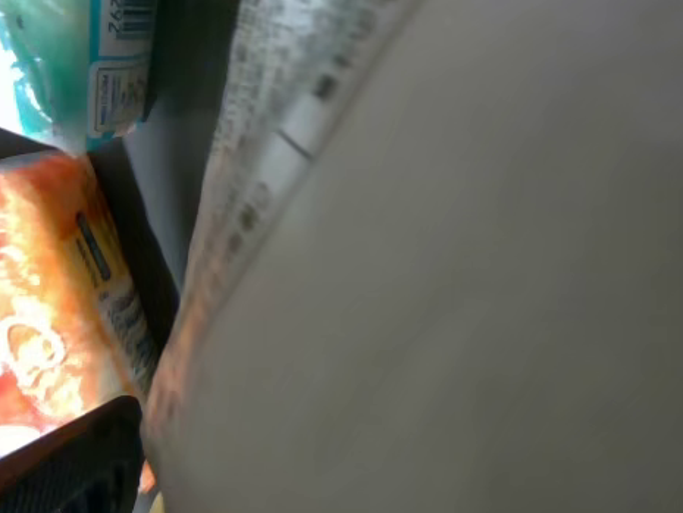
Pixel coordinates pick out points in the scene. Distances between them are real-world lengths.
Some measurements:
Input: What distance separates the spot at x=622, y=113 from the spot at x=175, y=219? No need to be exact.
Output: ~4 in
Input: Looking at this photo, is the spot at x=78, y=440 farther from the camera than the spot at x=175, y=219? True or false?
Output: false
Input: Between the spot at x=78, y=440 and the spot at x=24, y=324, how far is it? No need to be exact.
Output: ~1 in
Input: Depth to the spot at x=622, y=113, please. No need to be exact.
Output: ~3 in
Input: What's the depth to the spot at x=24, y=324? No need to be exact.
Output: ~4 in
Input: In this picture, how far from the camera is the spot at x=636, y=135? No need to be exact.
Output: ~3 in
